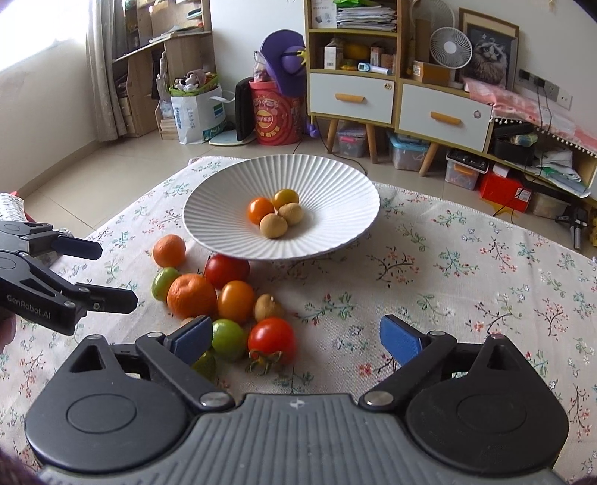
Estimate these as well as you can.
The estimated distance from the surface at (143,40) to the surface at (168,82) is 87.3 centimeters.
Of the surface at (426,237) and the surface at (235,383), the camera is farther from the surface at (426,237).
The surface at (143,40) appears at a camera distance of 147.0 centimeters.
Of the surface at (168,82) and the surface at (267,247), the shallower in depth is the surface at (267,247).
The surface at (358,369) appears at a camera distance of 18.4 centimeters.
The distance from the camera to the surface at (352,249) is 27.6 centimeters.
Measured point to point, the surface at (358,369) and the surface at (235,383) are 8.8 centimeters apart.
